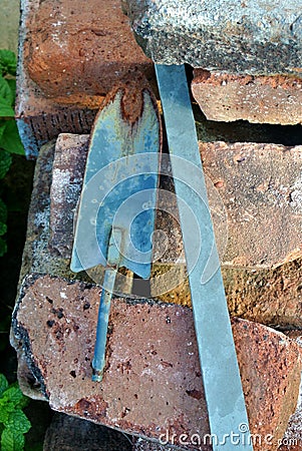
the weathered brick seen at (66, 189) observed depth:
73.3 centimetres
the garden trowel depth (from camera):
72.2 centimetres
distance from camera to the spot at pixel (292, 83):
70.2 centimetres
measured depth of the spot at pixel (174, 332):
68.6 centimetres
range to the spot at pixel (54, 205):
73.0 centimetres
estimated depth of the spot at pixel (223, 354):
66.7 centimetres
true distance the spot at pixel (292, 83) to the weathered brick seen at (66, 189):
20.0 centimetres
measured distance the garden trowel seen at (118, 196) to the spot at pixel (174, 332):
11.9 centimetres
